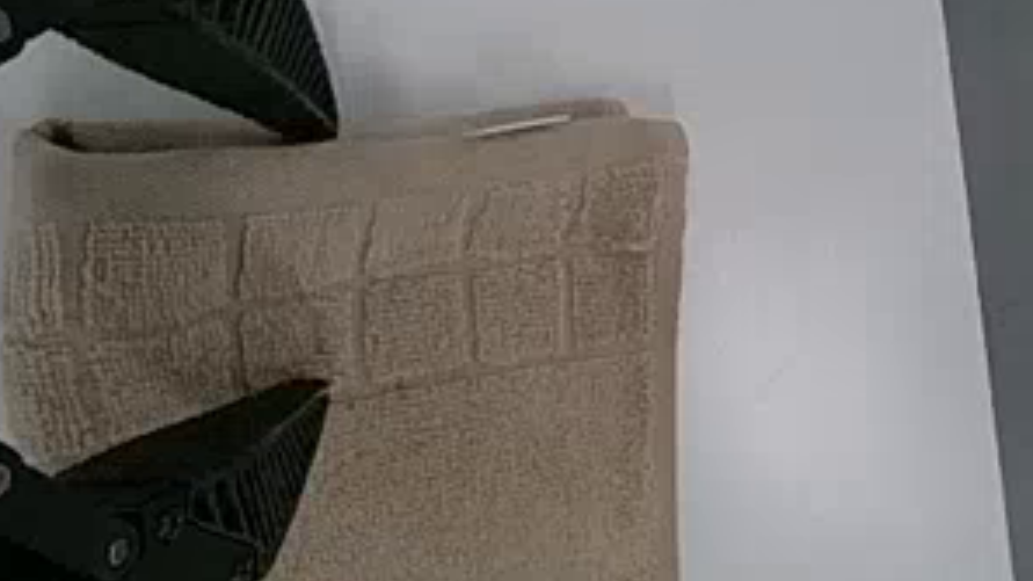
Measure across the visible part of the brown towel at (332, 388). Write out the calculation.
Actual size ≈ 17.0 cm
Opposite edges: (8, 391), (673, 385)
Apparent size = √((673 - 8)² + (391 - 385)²) = 665 px
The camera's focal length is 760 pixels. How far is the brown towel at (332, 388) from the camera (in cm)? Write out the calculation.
Depth = focal length × actual size / apparent size = 760 × 17.0 / 665 = 19.4 cm
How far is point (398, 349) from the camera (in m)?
0.20
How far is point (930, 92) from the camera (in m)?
0.29
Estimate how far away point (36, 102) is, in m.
0.17
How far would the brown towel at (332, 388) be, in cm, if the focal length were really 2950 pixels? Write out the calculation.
Depth = focal length × actual size / apparent size = 2950 × 17.0 / 665 = 75.4 cm
